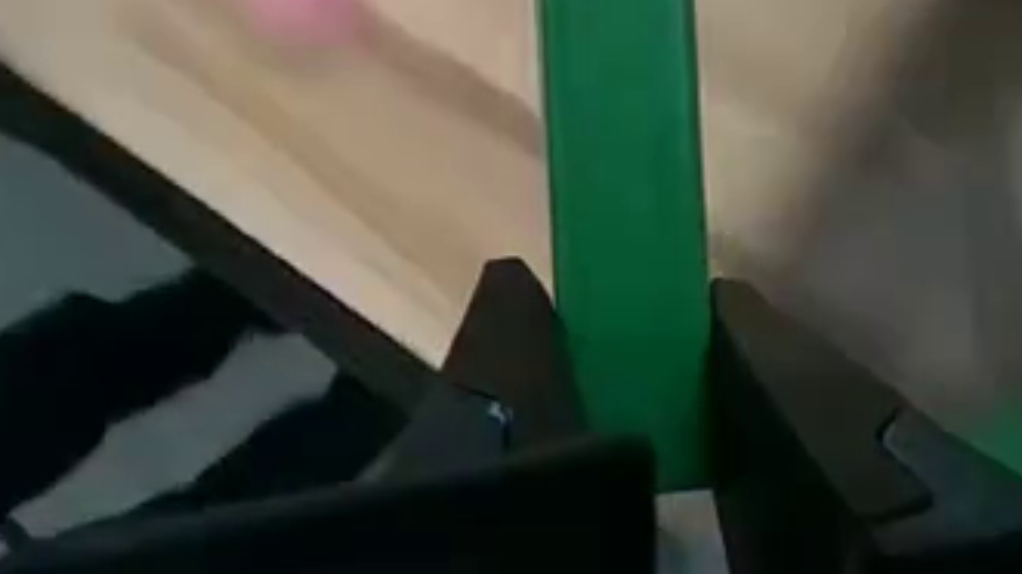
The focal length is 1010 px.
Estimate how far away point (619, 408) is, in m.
0.095
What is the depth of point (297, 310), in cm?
33.5
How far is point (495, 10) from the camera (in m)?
0.284
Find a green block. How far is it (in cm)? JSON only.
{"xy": [615, 57], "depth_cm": 9.5}
